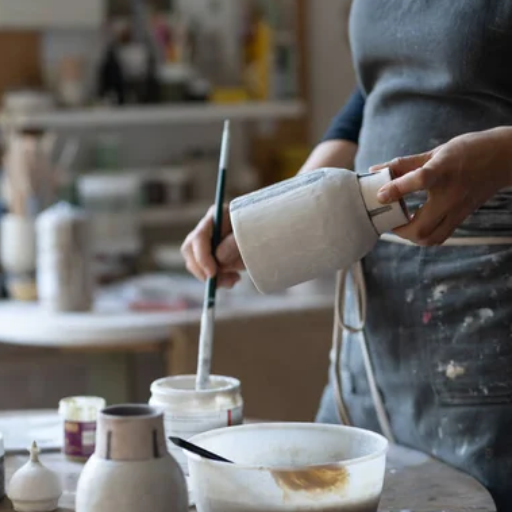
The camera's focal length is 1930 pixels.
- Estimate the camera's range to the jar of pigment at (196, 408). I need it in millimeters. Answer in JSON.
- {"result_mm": 1725}
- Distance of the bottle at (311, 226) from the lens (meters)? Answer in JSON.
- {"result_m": 1.607}
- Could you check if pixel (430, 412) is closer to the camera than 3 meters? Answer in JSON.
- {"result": true}
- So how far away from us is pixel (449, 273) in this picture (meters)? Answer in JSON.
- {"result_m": 1.793}
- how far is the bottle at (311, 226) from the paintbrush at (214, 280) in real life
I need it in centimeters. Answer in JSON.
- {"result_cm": 23.5}
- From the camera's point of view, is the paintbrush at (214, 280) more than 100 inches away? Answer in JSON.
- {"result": false}
